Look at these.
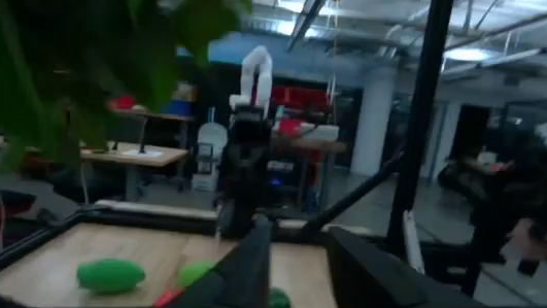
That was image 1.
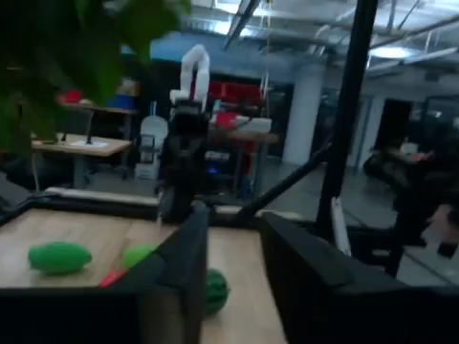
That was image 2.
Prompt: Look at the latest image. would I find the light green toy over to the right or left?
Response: left

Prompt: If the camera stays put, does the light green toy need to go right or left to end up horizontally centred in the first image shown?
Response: right

